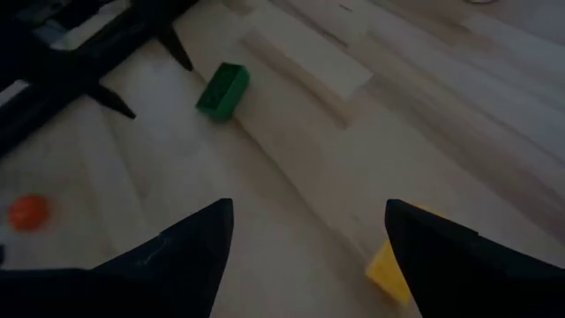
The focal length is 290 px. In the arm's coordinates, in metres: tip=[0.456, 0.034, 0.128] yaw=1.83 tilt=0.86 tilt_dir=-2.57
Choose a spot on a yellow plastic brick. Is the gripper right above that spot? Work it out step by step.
Yellow plastic brick: pixel (387, 264)
Where the gripper would land: (356, 254)
Gap right in the picture ≈ 0.022 m
Gap up in the picture ≈ -0.010 m
Picture right, in the arm's axes = (cos(yaw), sin(yaw)) = (cos(1.83), sin(1.83)) = (-0.256, 0.967)
Picture up, in the arm's axes = (-sin(yaw), cos(yaw)) = (-0.967, -0.256)
Move = gap right · picture right + gap up · picture up = 0.022 · (-0.256, 0.967) + (-0.010) · (-0.967, -0.256) = (0.004, 0.024) m
New position = tip + move = (0.456, 0.034) + (0.004, 0.024) = (0.460, 0.058) m
Length of the move = √(0.004² + 0.024²) = 0.024 m
Lined up (within 0.02 m)? 0.024 ≥ 0.02, so no
